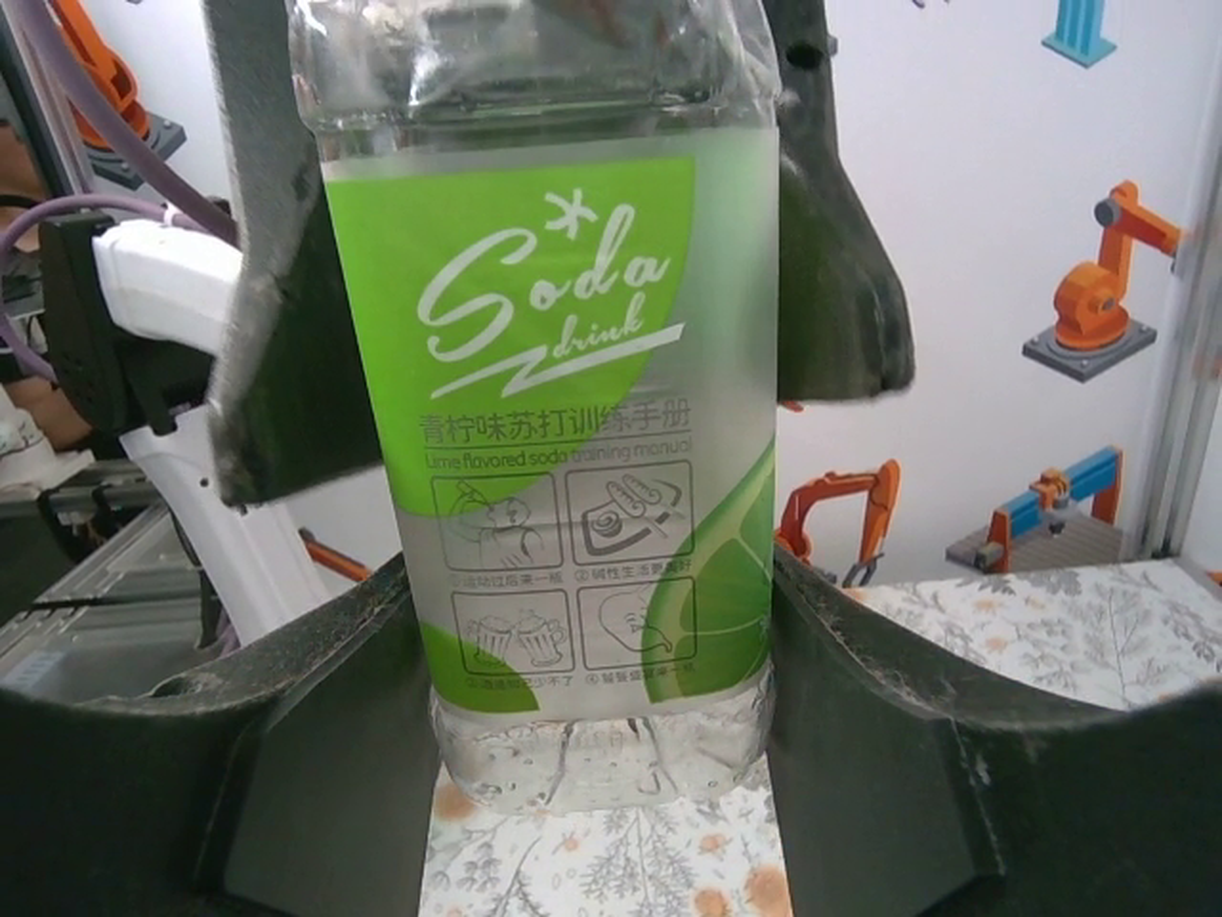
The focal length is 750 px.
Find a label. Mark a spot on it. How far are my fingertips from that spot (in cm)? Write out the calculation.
Where the fingertips would meet: at (605, 552), depth ≈ 14.9 cm
Label: at (573, 442), depth ≈ 9.1 cm
Ahead = object depth − fingertip depth = 9.1 − 14.9 = -5.8 cm
Right of the fingertips ≈ -0.3 cm
Down from the fingertips ≈ -2.1 cm
Total distance = √(ahead² + right² + down²) = √((-5.8)² + (-0.3)² + (-2.1)²) = 6.2 cm
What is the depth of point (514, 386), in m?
0.088
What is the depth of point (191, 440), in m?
0.421
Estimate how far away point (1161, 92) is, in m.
0.638
